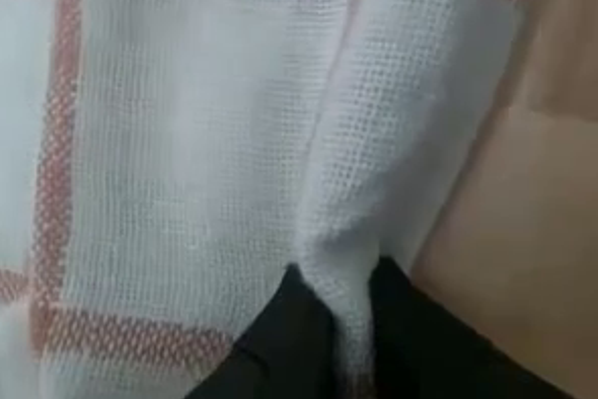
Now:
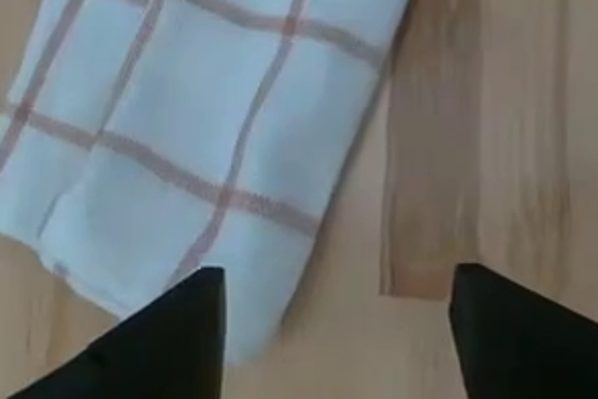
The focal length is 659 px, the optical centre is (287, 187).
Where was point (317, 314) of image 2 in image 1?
out of view
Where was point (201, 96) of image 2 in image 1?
out of view
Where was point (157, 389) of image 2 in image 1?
on the gripper
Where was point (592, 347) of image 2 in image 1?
on the gripper
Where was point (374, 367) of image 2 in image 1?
out of view
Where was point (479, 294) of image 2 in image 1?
on the gripper
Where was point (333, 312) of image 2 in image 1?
out of view
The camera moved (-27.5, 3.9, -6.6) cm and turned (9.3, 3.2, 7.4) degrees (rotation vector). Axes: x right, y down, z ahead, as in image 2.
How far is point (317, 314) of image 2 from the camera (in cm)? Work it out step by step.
Match in image 1: out of view, so can't triangulate
Depth by eye ≈ 26.0 cm
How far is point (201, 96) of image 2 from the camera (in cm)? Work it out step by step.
Match in image 1: out of view, so can't triangulate
Depth by eye ≈ 27.7 cm
